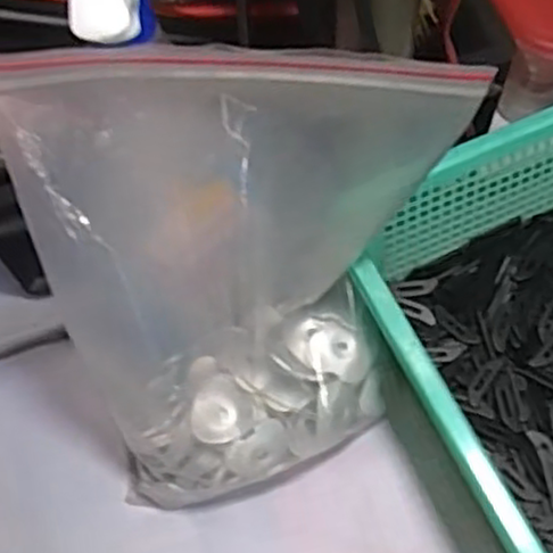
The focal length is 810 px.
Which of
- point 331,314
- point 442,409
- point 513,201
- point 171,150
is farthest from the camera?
point 513,201

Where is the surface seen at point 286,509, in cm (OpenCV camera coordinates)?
(0.6, 13.3, 45.8)

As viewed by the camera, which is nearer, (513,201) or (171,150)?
(171,150)

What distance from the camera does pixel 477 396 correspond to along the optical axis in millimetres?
464

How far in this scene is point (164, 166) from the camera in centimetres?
36.0

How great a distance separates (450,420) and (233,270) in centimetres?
13.4

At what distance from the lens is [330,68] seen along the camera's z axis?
313 millimetres

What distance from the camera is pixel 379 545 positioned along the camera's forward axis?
0.445 metres

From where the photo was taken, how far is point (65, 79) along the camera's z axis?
0.304 m

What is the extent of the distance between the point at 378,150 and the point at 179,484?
0.205 m

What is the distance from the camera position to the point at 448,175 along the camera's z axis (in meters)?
0.451

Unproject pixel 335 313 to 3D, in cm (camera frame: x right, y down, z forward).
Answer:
(3.2, 2.0, 44.6)

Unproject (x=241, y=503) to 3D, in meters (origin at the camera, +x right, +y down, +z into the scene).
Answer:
(-0.020, 0.131, 0.461)

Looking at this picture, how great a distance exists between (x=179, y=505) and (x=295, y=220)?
18.6 cm

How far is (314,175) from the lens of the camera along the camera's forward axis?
0.368 m

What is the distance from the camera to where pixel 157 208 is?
1.241 feet

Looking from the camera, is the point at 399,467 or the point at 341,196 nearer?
the point at 341,196

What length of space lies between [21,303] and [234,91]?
27.7 cm

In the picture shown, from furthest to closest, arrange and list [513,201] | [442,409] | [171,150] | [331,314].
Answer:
[513,201]
[331,314]
[442,409]
[171,150]

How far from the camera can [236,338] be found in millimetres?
453

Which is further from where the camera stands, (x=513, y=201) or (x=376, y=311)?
(x=513, y=201)

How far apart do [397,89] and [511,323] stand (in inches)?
8.11

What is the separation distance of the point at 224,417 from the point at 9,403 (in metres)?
0.159
